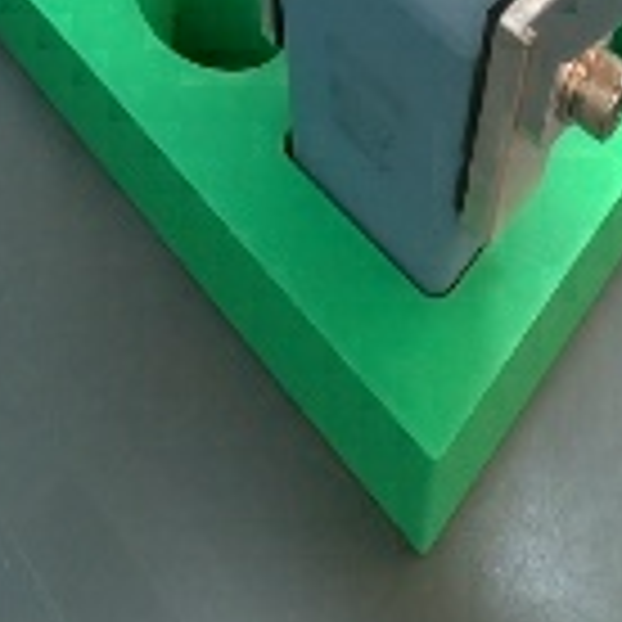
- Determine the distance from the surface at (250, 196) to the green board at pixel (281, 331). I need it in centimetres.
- ~2.6 cm
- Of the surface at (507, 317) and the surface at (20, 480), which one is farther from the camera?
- the surface at (20, 480)
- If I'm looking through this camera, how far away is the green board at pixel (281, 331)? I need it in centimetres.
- ~17.8 cm
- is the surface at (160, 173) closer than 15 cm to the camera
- nope
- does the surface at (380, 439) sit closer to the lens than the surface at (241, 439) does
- yep
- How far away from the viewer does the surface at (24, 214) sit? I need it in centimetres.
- ~24.0 cm
